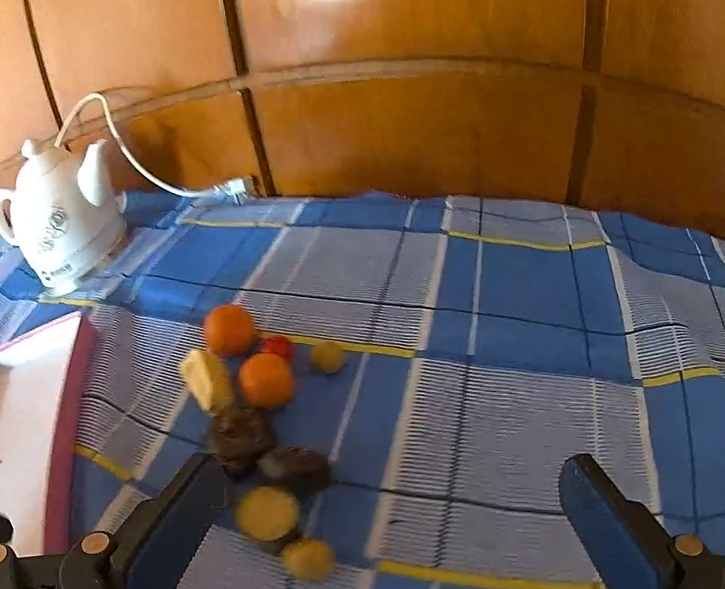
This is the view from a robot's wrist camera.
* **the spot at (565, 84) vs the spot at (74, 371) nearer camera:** The spot at (74, 371).
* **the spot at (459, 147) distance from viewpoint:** 43.6 cm.
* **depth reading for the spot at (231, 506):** 22.4 cm.
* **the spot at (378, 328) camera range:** 32.4 cm.
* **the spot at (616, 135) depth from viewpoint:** 36.8 cm.
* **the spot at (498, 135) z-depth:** 41.5 cm.
